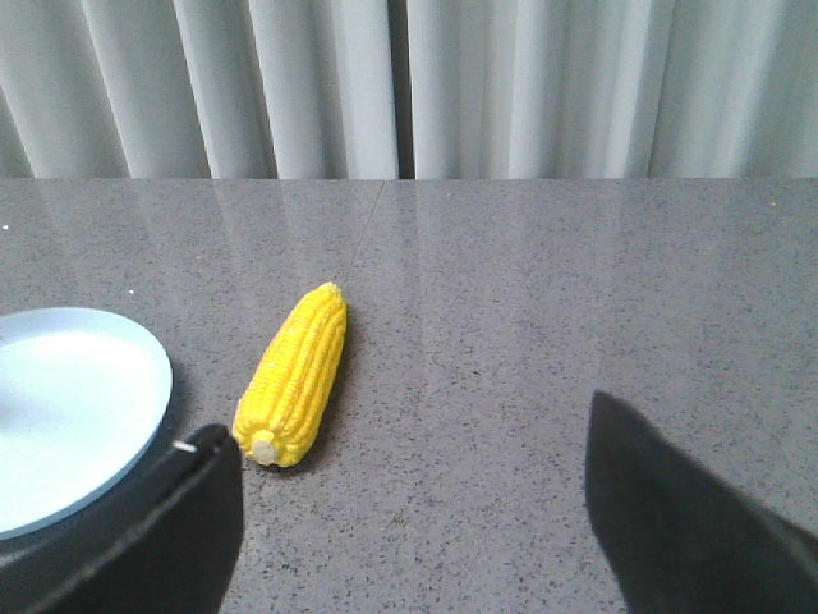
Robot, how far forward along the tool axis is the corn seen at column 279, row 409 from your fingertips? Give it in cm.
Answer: about 21.7 centimetres
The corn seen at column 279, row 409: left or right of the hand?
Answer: left
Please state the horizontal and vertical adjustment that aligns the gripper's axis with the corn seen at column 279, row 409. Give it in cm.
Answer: left by 7.7 centimetres, then down by 11.9 centimetres
